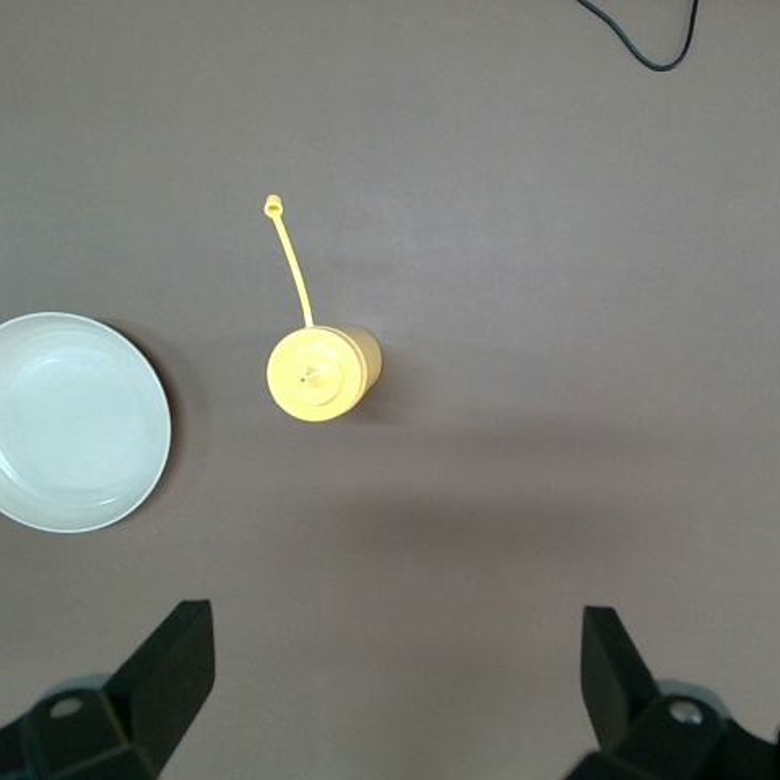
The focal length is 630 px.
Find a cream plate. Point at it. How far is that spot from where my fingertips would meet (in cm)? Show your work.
Where the fingertips would meet: pixel (403, 621), depth ~ 16.4 cm
Cream plate: pixel (59, 410), depth ~ 57.1 cm
Forward = object depth - fingertip depth = 57.1 - 16.4 = 40.7 cm
Right of the fingertips ~ -34.2 cm
Down from the fingertips ~ -4.4 cm
Total distance = sqrt(forward**2 + right**2 + down**2) = sqrt(40.7**2 + (-34.2)**2 + (-4.4)**2) = 53.3 cm
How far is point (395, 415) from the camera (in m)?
0.575
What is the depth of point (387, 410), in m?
0.575
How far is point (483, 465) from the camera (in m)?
0.580
